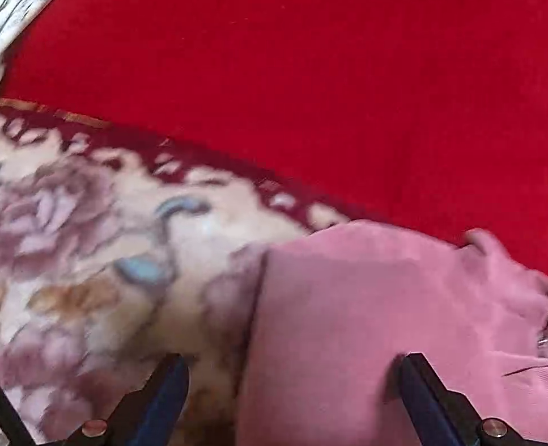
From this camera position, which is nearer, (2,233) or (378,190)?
(2,233)

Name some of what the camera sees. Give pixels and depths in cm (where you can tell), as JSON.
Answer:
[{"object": "red cover", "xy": [349, 63], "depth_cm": 38.9}, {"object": "pink ribbed zip jacket", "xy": [383, 329]}, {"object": "floral blanket", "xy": [55, 239], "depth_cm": 21.5}]

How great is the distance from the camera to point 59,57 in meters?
0.373

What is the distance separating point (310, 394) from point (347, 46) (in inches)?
15.89

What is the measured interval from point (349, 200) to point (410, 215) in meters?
0.079

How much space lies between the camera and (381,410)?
99 mm

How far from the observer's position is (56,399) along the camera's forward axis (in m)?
0.133

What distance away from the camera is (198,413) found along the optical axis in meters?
0.151

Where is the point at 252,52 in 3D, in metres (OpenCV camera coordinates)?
(-0.028, -0.207, 0.385)

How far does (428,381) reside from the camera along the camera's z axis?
0.287ft

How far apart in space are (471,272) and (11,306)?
0.377 metres

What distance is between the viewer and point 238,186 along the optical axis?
1.030 ft

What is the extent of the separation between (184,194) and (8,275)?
0.153m

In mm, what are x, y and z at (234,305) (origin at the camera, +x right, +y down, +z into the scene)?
(-25, 51, 211)

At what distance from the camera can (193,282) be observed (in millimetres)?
211

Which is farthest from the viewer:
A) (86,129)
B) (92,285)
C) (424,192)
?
(424,192)

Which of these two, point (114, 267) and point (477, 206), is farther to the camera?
point (477, 206)

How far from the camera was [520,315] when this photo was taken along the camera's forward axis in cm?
25.9
